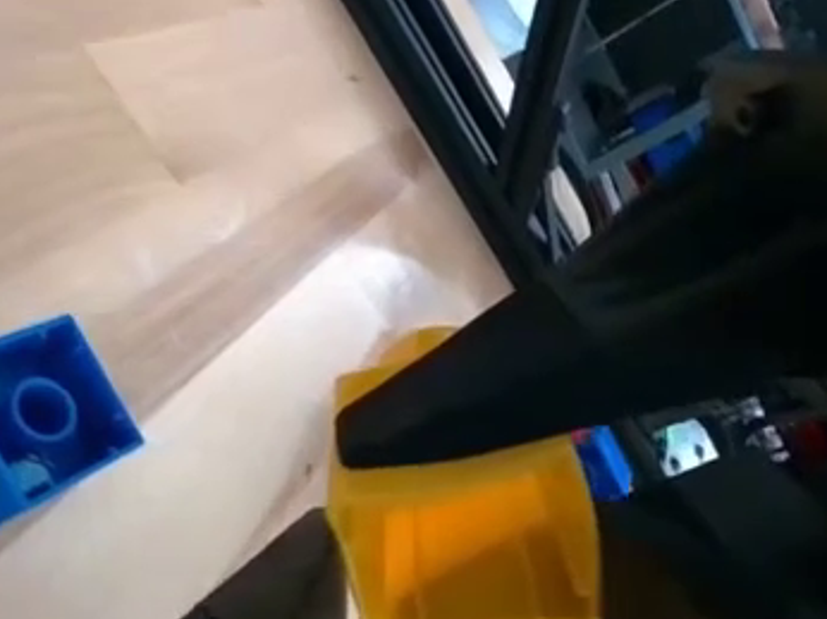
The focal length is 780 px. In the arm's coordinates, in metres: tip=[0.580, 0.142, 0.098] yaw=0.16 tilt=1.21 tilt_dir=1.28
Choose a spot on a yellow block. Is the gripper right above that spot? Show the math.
Yellow block: at (467, 531)
Going straight down, the gripper lands at: (459, 531)
Error right in the picture ≈ -0.002 m
Error up in the picture ≈ -0.002 m
Picture right, in the arm's axes = (cos(yaw), sin(yaw)) = (cos(0.16), sin(0.16)) = (0.987, 0.159)
Picture up, in the arm's axes = (-sin(yaw), cos(yaw)) = (-0.159, 0.987)
Move = error right × picture right + error up × picture up = -0.002 × (0.987, 0.159) + (-0.002) × (-0.159, 0.987) = (-0.002, -0.002) m
Goal = tip + move = (0.580, 0.142) + (-0.002, -0.002) = (0.578, 0.140) m
Length of the move = √((-0.002)² + (-0.002)²) = 0.003 m
Lined up (within 0.02 m)? 0.003 < 0.02, so yes
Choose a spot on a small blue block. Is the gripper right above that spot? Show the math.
Small blue block: at (15, 417)
Going straight down, the gripper lands at: (459, 531)
Error right in the picture ≈ -0.039 m
Error up in the picture ≈ 0.031 m
Picture right, in the arm's axes = (cos(yaw), sin(yaw)) = (cos(0.16), sin(0.16)) = (0.987, 0.159)
Picture up, in the arm's axes = (-sin(yaw), cos(yaw)) = (-0.159, 0.987)
Move = error right × picture right + error up × picture up = -0.039 × (0.987, 0.159) + 0.031 × (-0.159, 0.987) = (-0.043, 0.024) m
Goal = tip + move = (0.580, 0.142) + (-0.043, 0.024) = (0.537, 0.166) m
Length of the move = √((-0.043)² + 0.024²) = 0.049 m
Lined up (within 0.02 m)? 0.049 ≥ 0.02, so no
